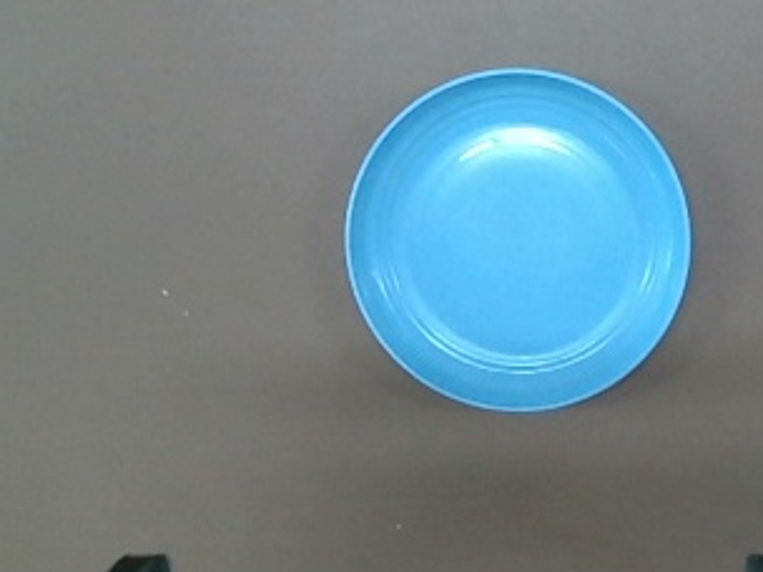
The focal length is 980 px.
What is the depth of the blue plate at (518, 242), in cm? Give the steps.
Actual size ~ 19.8 cm
Edges: (345, 240), (691, 240)
Size in the image = 691 - 345 = 346 px
Distance = focal length * actual size / size in the image = 980 * 19.8 / 346 = 56.1 cm
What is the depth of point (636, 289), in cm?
56.8
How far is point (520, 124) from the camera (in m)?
0.567
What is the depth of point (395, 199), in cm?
56.7
